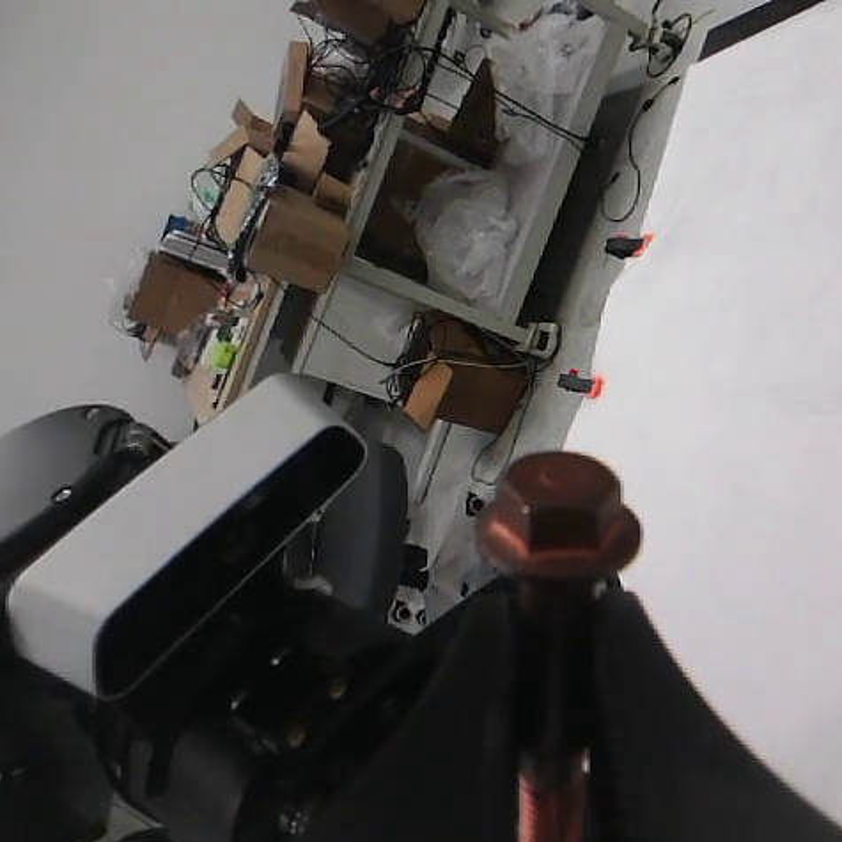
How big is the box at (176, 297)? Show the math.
Real span ≈ 28.1 cm
Edge pixels: (162, 332), (189, 267)
Apparent span = √((189 - 162)² + (332 - 267)²) = 70 px
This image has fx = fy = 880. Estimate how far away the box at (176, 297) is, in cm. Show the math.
Distance from the camera = focal length × real span / apparent span = 880 × 28.1 / 70 = 353.3 cm
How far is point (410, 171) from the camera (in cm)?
275.4
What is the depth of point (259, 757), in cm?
15.4
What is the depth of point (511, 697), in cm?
9.0
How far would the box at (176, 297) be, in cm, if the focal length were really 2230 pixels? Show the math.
Distance from the camera = focal length × real span / apparent span = 2230 × 28.1 / 70 = 895.2 cm
